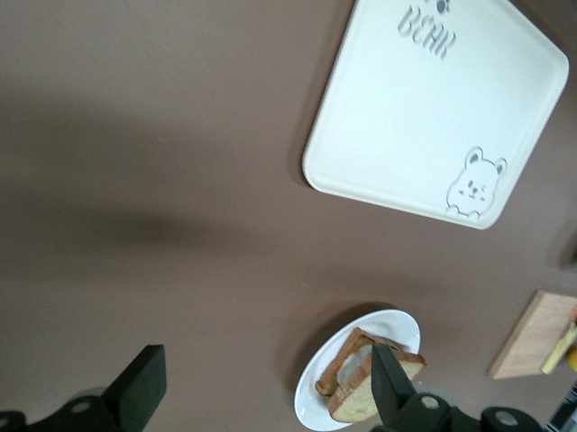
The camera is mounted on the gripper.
What depth does the camera see the surface at (x=377, y=203) at, in centimetres? Digits only.
43
Which is closer to where the photo was taken from, the surface at (x=349, y=417) or the surface at (x=512, y=322)?
surface at (x=349, y=417)
What's the camera depth reading for the surface at (x=209, y=36), in centimetres? Digits only.
28
